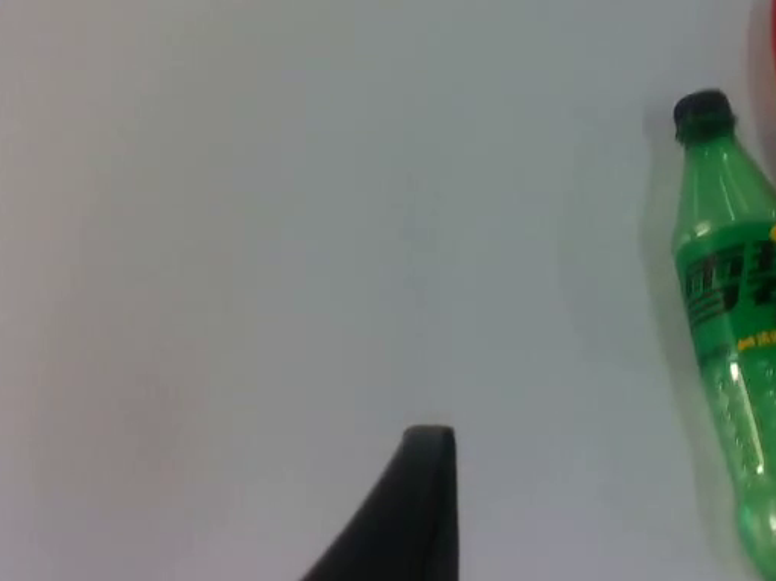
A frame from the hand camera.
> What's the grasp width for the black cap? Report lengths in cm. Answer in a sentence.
It's about 2.8 centimetres across.
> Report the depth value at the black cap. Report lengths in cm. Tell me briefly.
Roughly 48.1 centimetres.
